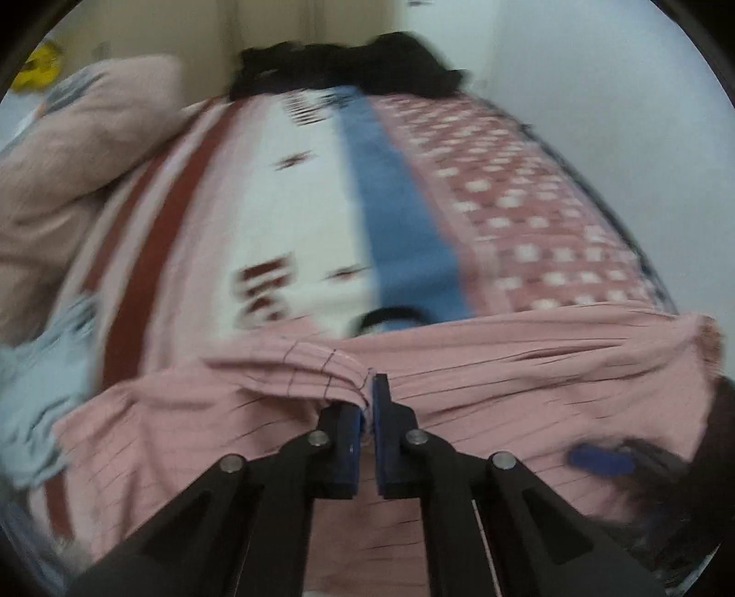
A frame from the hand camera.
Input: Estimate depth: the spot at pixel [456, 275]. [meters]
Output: 0.233 meters.
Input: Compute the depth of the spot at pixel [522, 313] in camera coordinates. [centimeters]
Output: 20.4 centimeters.
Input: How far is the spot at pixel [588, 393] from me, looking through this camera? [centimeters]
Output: 16.2 centimeters.
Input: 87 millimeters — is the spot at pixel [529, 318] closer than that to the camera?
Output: No.
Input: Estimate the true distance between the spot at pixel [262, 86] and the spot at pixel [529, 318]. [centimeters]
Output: 82.2 centimeters.
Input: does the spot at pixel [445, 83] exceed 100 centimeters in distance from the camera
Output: No.
